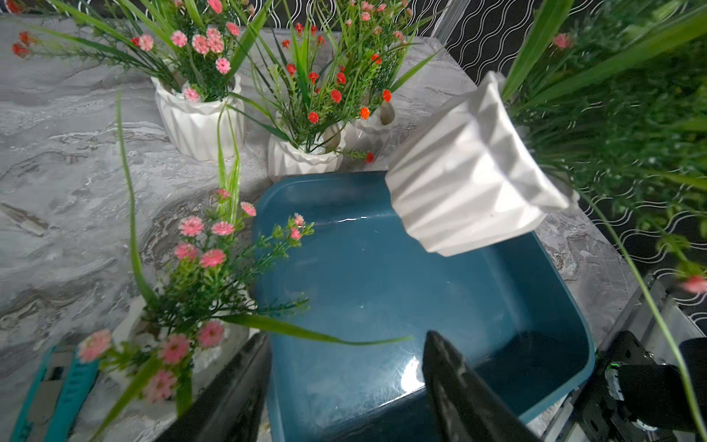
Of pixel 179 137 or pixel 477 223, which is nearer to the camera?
pixel 477 223

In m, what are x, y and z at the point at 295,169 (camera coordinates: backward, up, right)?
(-0.269, 0.042, -0.058)

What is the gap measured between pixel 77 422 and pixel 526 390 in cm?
38.0

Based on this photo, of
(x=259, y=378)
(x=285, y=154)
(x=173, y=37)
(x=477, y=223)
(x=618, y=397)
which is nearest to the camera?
(x=259, y=378)

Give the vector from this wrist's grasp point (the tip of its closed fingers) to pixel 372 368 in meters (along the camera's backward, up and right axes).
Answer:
(-0.165, -0.105, 0.025)

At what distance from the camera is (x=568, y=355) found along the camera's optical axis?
10.85 inches

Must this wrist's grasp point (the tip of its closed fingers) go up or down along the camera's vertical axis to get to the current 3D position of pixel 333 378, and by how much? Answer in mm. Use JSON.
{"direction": "down", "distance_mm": 105}

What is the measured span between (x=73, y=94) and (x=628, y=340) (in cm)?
84.3

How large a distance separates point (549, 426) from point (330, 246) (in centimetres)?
32.7

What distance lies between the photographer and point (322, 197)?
28.5 centimetres

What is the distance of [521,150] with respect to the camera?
0.132 meters

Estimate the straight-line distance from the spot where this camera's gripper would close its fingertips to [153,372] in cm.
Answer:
7.9

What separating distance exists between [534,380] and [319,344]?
0.740ft

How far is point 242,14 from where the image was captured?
195 mm

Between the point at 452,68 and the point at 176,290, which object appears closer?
the point at 176,290

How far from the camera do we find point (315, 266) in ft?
0.953

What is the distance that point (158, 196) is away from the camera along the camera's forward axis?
0.889 ft

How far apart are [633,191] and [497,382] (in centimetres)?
22.2

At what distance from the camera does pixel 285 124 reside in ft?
0.821

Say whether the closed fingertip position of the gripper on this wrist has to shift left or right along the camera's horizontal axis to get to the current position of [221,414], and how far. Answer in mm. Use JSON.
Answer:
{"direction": "left", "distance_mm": 29}

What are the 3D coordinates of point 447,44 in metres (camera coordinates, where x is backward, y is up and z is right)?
(-0.748, 0.471, 0.300)

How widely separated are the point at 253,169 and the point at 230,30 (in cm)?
15.8

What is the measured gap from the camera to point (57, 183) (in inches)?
9.68

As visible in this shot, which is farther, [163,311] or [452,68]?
[452,68]

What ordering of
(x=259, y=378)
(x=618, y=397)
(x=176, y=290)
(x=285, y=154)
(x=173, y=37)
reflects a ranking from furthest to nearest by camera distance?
(x=618, y=397)
(x=285, y=154)
(x=173, y=37)
(x=176, y=290)
(x=259, y=378)

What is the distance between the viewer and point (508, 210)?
147 millimetres

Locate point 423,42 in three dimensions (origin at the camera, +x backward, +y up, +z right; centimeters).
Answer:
(-69.9, 44.6, 21.2)
